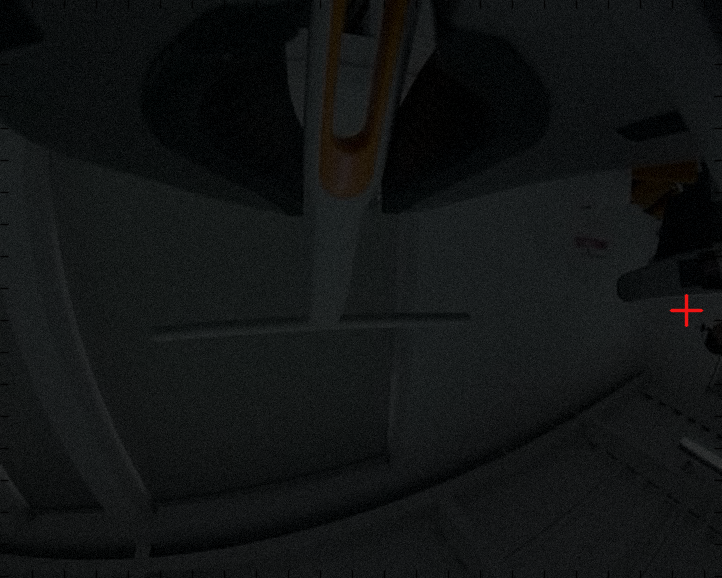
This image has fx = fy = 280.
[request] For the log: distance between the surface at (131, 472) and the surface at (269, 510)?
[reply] 0.81 m
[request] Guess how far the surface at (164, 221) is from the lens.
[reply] 0.98 m
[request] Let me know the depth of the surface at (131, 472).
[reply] 0.98 m
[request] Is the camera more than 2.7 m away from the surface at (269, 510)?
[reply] No
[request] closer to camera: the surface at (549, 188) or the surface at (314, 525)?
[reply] The surface at (314, 525)
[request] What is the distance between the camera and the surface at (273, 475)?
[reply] 1.34 m
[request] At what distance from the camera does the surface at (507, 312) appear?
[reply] 1.53 m
